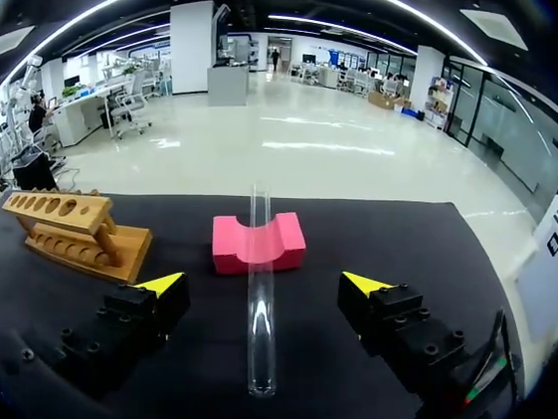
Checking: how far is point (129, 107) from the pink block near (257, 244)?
~3.127 metres
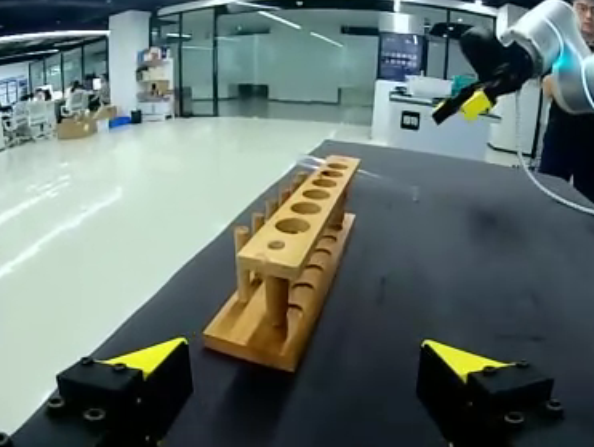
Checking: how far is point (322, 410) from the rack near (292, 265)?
~0.093 metres
